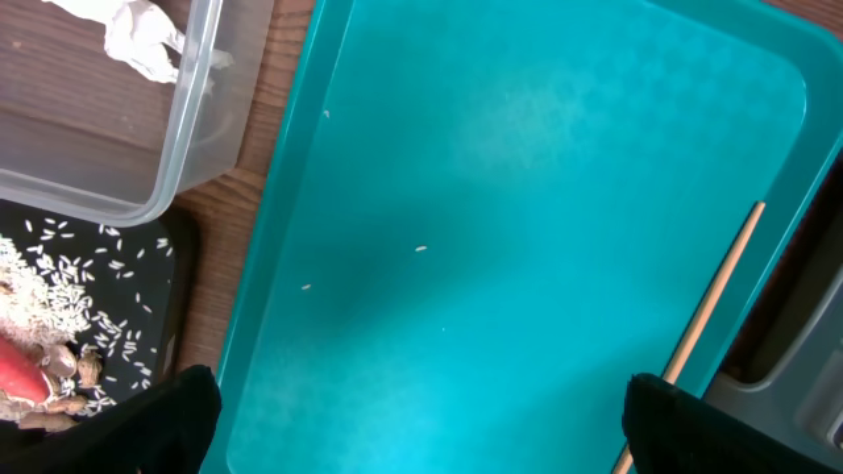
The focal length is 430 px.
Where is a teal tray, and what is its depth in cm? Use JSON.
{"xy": [536, 145], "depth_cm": 25.2}
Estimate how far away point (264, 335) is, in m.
0.27
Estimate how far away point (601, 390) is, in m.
0.29
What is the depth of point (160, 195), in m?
0.16
